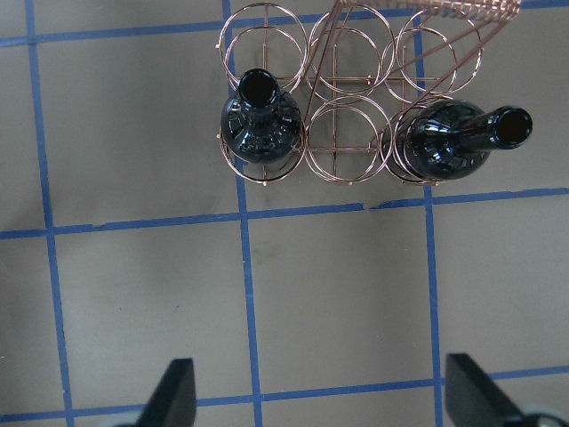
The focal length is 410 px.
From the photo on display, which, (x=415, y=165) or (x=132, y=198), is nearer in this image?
(x=415, y=165)

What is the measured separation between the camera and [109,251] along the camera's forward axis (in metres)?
0.52

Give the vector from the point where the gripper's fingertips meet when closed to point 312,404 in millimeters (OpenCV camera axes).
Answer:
(19, 194, 381)

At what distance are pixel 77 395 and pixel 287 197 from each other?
14.75 inches

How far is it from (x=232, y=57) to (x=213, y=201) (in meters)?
0.18

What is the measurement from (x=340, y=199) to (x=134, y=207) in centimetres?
26.2

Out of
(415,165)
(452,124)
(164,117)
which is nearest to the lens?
(452,124)

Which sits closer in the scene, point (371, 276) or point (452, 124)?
point (452, 124)

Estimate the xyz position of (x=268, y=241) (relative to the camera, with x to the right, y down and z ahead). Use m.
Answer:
(-0.027, 0.039, 0.528)

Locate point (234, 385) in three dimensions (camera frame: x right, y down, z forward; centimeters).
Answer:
(-7.3, 22.8, 53.7)

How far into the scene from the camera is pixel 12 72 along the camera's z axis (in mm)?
507

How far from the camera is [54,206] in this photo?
1.698 feet

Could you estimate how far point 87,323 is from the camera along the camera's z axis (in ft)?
1.73

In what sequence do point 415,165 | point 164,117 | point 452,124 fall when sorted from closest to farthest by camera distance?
point 452,124, point 415,165, point 164,117

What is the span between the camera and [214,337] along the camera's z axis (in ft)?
1.75

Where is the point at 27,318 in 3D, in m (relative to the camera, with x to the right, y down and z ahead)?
(-0.337, 0.137, 0.524)

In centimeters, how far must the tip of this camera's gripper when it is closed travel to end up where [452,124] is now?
26.2

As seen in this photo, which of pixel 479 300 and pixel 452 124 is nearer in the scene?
pixel 452 124

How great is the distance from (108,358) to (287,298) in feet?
0.80

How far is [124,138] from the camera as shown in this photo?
0.52 m

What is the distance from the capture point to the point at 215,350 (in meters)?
0.53

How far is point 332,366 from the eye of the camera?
53.9cm

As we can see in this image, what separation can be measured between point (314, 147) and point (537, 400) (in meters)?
0.45

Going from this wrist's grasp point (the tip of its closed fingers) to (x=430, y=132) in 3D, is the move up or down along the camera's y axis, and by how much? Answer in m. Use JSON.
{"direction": "up", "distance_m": 0.130}

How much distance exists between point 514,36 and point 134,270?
0.57 m

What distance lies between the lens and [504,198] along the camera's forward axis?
0.53 metres

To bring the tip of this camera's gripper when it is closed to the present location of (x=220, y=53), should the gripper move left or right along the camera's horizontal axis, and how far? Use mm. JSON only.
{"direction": "left", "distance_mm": 83}
